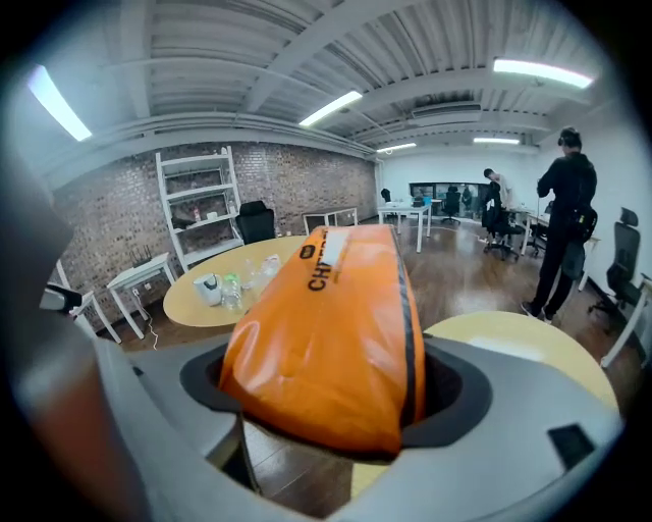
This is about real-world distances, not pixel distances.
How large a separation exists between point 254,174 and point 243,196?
18.91 inches

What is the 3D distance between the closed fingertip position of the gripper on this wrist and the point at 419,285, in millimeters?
1819

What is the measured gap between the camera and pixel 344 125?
129.62 inches

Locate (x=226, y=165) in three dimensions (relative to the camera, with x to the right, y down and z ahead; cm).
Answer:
(-168.2, -153.0, 208.7)

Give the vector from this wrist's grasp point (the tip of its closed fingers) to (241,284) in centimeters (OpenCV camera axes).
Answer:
(-33.5, 6.0, 46.1)

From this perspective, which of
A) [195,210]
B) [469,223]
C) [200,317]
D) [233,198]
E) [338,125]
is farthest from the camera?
[469,223]

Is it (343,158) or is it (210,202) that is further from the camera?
(343,158)

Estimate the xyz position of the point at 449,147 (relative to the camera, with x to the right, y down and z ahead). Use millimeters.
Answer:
(3644, -3257, 3251)

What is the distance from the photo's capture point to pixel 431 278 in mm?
1655

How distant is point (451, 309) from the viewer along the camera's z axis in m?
1.145

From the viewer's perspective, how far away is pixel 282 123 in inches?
90.48

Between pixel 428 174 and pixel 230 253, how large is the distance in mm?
5805

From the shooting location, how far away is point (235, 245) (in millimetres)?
2051

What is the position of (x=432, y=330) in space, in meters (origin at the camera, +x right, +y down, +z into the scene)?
(0.244, 0.172, 0.296)

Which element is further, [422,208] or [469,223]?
[469,223]

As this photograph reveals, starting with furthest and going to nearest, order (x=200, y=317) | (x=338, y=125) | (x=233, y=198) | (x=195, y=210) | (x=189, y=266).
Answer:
1. (x=338, y=125)
2. (x=233, y=198)
3. (x=189, y=266)
4. (x=195, y=210)
5. (x=200, y=317)

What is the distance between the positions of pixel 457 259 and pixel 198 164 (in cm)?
409.2

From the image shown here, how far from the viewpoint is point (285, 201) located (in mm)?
3227

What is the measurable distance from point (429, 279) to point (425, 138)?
15.681 feet

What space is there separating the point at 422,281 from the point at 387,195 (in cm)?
428.4

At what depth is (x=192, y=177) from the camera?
183.9 cm

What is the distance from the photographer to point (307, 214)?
11.083 ft

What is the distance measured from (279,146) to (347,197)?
2.609 meters

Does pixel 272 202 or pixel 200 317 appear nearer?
pixel 200 317

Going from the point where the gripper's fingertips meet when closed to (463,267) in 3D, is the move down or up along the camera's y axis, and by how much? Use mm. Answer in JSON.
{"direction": "down", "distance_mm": 96}

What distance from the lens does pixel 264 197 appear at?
9.389 ft

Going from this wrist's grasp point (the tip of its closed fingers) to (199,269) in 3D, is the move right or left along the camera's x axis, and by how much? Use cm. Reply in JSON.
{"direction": "left", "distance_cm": 80.1}
